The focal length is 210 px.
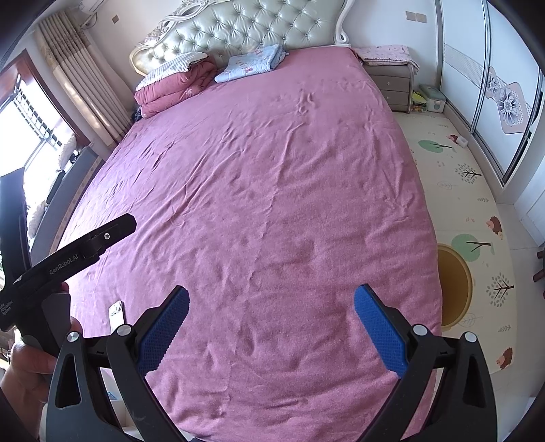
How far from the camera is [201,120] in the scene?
922mm

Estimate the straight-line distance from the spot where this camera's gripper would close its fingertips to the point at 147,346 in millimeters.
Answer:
83

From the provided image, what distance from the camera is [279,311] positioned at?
367 mm

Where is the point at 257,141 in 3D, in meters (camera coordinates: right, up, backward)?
(-0.048, 0.292, -0.659)

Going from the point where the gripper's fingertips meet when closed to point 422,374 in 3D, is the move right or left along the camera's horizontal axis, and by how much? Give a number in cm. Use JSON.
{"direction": "right", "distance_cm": 5.0}

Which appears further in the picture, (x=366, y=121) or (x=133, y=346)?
(x=366, y=121)

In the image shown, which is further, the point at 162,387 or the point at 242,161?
the point at 242,161

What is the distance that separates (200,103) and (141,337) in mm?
1405

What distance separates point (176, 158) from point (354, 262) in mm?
787

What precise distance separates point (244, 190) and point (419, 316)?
1.683 feet

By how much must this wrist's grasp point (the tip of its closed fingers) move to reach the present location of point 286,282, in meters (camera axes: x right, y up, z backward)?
(0.028, -0.067, -0.264)

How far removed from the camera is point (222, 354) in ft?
1.154

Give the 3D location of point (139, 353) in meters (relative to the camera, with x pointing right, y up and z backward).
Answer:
(-0.054, -0.052, -0.062)

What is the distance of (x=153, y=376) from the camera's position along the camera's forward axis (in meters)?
0.348

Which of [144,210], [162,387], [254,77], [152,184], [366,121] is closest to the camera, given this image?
[162,387]

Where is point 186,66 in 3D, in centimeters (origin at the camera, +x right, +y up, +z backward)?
(-59.7, 113.9, -104.6)

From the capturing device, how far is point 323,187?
1.590ft

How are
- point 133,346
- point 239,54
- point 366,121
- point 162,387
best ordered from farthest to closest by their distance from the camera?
1. point 239,54
2. point 366,121
3. point 162,387
4. point 133,346

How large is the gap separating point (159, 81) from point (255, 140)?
1244mm

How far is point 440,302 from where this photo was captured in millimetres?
291

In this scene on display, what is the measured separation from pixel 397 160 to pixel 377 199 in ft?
0.502

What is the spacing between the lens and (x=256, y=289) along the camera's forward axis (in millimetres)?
404

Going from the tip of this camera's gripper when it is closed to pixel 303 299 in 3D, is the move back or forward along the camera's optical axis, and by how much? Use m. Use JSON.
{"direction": "forward", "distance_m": 0.239}

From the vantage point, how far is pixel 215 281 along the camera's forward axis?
1.445 ft

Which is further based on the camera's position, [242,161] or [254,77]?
[254,77]

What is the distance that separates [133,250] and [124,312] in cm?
20.7

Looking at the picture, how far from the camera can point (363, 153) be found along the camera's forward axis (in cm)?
50.2
